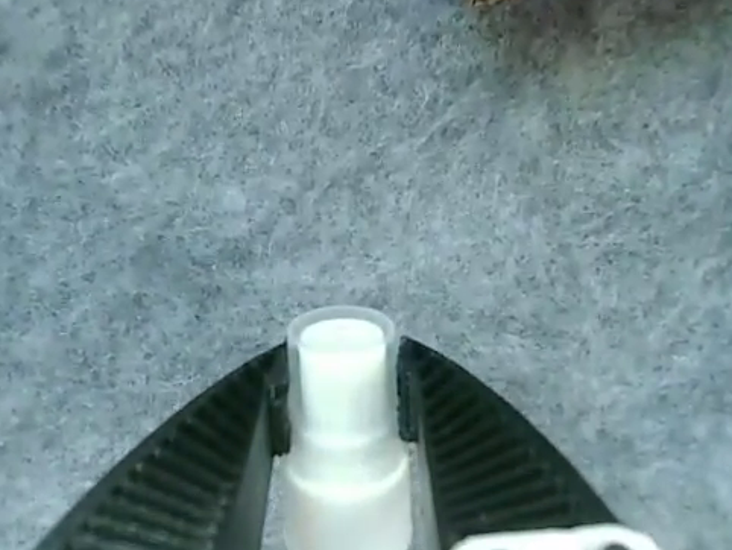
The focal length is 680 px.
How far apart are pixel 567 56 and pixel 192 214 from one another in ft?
0.323

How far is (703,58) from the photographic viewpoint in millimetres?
160

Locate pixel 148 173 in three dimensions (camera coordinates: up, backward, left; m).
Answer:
(0.026, -0.172, 0.055)

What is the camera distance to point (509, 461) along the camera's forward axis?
0.097m

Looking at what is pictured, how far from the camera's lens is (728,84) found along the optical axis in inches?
6.33

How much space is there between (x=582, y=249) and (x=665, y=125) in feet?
0.112

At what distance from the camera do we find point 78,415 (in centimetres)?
18.0

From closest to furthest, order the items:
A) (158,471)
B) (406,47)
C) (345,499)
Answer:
1. (158,471)
2. (345,499)
3. (406,47)

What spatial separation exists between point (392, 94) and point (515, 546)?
0.114 metres

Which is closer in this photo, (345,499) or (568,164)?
(345,499)

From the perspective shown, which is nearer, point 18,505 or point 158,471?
point 158,471

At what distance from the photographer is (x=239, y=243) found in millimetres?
172

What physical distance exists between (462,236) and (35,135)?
11.1 cm

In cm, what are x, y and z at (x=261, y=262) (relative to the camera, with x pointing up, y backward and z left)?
(0.3, -17.2, 2.6)

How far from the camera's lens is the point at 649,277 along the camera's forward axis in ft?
0.545

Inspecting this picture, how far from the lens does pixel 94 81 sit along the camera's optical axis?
0.170 m

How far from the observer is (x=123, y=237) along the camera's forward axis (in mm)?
174

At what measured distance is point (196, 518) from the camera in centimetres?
8.9

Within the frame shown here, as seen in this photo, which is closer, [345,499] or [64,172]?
[345,499]

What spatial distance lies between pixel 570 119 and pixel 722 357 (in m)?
0.067

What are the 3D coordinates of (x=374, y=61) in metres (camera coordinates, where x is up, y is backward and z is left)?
(0.052, -0.165, -0.002)

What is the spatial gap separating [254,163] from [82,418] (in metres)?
0.081

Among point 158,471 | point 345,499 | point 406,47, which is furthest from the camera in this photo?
point 406,47
